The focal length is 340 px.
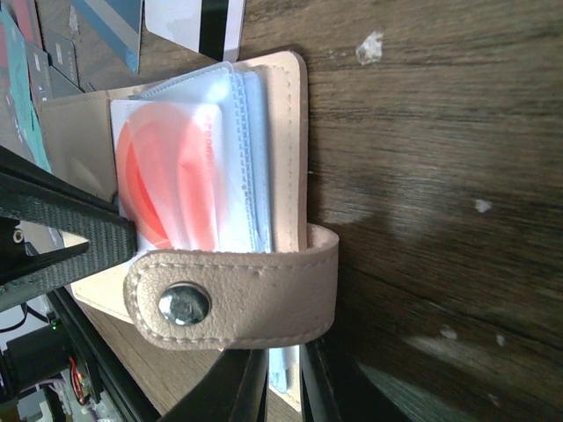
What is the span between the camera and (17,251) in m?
0.147

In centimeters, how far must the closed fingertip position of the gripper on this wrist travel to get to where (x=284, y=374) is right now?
1.9

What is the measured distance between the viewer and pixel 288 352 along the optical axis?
10.0 cm

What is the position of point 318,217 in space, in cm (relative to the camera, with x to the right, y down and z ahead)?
(1.0, 0.2, 8.6)

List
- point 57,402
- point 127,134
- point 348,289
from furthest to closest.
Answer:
point 57,402 → point 127,134 → point 348,289

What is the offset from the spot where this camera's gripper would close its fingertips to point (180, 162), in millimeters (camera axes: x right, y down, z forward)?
(-31, -49, 8)

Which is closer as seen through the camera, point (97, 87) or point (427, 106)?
point (427, 106)

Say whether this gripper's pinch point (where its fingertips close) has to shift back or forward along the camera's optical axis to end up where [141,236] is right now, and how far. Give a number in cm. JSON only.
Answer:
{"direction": "forward", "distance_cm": 3.4}

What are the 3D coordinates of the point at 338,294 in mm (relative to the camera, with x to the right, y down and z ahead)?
(15, 21, 88)

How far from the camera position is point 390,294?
76 millimetres

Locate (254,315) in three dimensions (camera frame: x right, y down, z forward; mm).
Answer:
(-5, 21, 69)

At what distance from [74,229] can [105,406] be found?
0.370 meters

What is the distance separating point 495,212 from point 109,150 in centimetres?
13.7

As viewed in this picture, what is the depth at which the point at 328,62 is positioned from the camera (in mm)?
72

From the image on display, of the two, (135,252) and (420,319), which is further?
(135,252)

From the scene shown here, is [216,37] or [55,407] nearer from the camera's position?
[216,37]

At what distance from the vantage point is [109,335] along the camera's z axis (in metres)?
0.305

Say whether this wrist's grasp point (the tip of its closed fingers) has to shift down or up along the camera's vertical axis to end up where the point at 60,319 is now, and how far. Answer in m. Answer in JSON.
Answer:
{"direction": "down", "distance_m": 0.107}

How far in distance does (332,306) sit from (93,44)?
16.6cm

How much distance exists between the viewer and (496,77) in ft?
0.170

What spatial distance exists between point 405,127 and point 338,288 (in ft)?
0.141

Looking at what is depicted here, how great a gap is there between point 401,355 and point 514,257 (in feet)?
0.115

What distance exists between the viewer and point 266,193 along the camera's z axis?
0.086 metres

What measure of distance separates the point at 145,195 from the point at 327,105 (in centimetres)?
7.6

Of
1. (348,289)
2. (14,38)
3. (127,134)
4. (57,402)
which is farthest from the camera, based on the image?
(57,402)

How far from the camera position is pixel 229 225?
0.096m

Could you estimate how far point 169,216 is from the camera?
0.115 m
